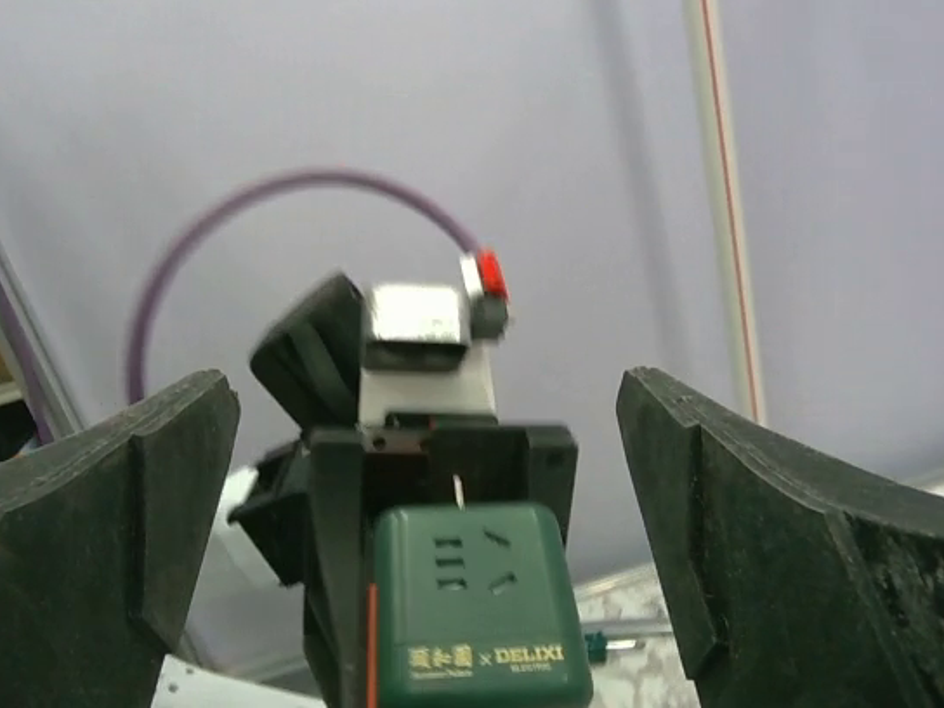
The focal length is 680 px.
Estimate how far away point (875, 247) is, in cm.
73.5
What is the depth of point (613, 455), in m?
0.77
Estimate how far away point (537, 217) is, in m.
0.68
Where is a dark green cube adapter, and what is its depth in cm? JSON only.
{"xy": [478, 625], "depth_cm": 16.7}
